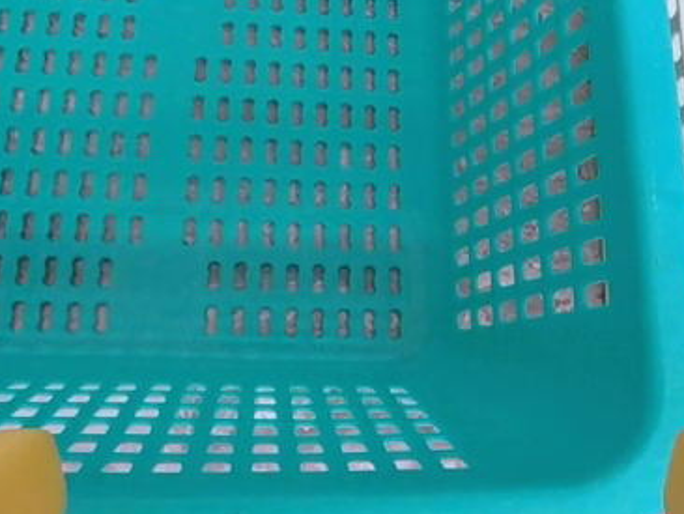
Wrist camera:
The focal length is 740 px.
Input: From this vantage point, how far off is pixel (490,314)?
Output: I'd say 229 mm.
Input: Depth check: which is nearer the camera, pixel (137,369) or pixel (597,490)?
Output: Pixel (597,490) is the nearer one.
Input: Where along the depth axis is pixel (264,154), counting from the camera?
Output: Roughly 263 mm from the viewpoint.
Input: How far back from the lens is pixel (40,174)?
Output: Somewhere near 254 mm.
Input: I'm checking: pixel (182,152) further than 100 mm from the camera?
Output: Yes.
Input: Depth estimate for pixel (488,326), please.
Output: Somewhere near 229 mm.
